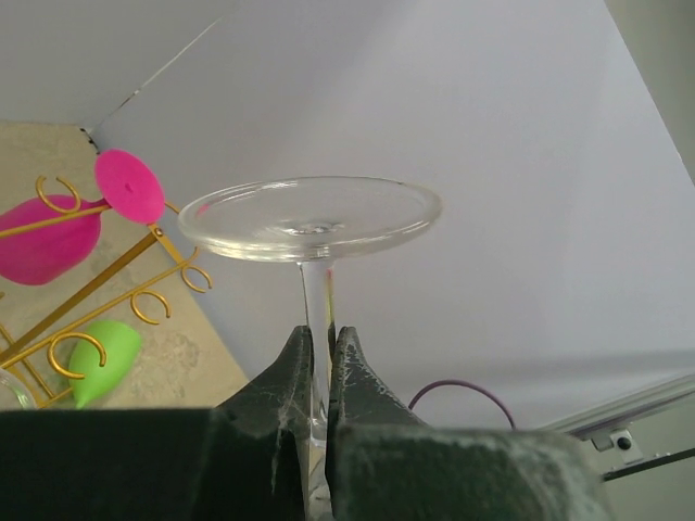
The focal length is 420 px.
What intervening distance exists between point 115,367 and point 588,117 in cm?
83.0

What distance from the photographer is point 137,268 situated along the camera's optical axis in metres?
0.81

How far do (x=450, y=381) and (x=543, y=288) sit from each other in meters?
0.26

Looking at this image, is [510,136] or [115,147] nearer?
[510,136]

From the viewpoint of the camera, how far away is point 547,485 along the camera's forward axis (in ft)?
0.10

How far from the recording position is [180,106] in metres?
0.86

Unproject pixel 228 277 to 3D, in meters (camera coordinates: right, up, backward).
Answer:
(-0.274, -0.029, -0.930)

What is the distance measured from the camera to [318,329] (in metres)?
0.12

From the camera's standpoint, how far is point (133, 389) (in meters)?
0.68

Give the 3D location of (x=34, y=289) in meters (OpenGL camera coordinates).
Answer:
(-0.474, -0.037, -0.620)

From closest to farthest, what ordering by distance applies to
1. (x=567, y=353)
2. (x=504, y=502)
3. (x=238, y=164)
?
1. (x=504, y=502)
2. (x=567, y=353)
3. (x=238, y=164)

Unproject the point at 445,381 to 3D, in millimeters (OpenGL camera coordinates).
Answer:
(188, -238, -855)

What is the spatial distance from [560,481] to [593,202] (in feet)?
2.64

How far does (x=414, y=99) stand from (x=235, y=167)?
38.1 centimetres

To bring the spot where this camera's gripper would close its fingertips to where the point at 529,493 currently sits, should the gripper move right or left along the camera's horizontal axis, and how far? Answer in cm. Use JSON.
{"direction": "right", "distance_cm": 2.1}

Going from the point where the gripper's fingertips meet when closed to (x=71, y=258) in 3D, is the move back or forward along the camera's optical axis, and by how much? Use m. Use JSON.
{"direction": "forward", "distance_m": 0.279}

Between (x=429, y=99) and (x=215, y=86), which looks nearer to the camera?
(x=429, y=99)

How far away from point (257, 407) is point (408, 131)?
29.42 inches

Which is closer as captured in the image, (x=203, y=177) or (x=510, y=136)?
(x=510, y=136)

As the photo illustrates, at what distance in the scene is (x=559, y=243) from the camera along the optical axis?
0.75m

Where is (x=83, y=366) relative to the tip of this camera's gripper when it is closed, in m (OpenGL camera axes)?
(-0.364, -0.116, -0.428)

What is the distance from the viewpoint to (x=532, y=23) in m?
0.68

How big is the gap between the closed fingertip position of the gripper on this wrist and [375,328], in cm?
73.0

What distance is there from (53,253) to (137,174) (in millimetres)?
114

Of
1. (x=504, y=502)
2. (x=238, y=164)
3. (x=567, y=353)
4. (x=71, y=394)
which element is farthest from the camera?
(x=238, y=164)

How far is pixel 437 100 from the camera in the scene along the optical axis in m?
0.74

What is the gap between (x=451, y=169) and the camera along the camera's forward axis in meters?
0.76
